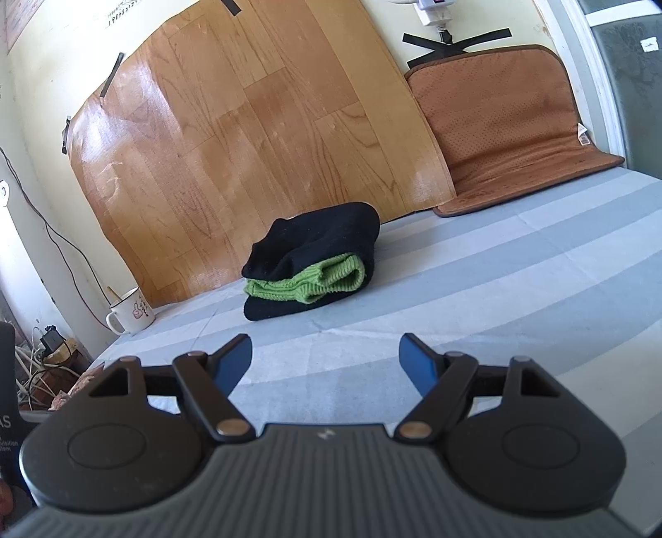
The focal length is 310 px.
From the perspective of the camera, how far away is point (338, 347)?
0.875 feet

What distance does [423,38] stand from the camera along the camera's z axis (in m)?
0.395

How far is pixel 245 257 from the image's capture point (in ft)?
2.003

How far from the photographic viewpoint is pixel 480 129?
1.417ft

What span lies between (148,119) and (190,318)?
0.405m

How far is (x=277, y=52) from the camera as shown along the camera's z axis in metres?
0.433

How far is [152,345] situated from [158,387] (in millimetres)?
485

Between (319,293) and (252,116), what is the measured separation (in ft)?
1.185

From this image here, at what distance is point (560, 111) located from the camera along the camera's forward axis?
1.277ft

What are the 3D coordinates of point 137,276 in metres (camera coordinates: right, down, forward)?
(-0.471, 0.021, 0.676)

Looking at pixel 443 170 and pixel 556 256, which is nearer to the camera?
pixel 556 256

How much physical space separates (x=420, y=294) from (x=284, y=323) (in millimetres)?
158

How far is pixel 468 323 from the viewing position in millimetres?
216

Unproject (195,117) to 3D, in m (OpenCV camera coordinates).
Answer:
(-0.241, -0.280, 0.491)

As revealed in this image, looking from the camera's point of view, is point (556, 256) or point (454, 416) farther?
point (556, 256)

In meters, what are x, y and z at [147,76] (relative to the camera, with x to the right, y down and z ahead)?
(-0.353, -0.382, 0.452)

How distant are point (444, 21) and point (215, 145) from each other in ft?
1.535

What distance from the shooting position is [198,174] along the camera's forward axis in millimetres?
545

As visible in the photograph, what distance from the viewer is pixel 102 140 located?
51.6 centimetres

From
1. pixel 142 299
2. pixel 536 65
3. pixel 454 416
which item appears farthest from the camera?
pixel 142 299

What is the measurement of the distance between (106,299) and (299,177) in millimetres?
649

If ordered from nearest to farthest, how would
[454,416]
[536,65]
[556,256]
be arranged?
[454,416] → [556,256] → [536,65]

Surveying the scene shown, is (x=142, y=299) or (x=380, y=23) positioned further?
(x=142, y=299)
